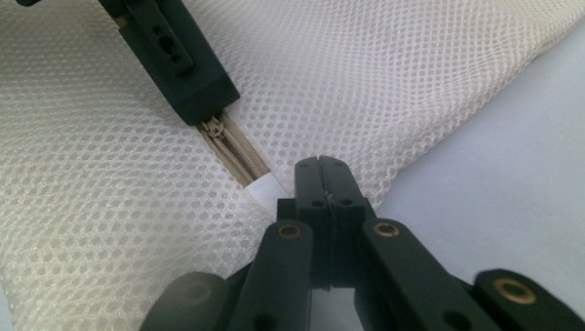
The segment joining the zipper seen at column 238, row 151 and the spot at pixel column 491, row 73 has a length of 4.6 inches.
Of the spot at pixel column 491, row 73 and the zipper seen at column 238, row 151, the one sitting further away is the spot at pixel column 491, row 73.
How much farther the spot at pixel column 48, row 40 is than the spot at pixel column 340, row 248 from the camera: 1.4 inches.
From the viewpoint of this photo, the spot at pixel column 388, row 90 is 5.0 inches away.
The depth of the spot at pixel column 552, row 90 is 6.4 inches.
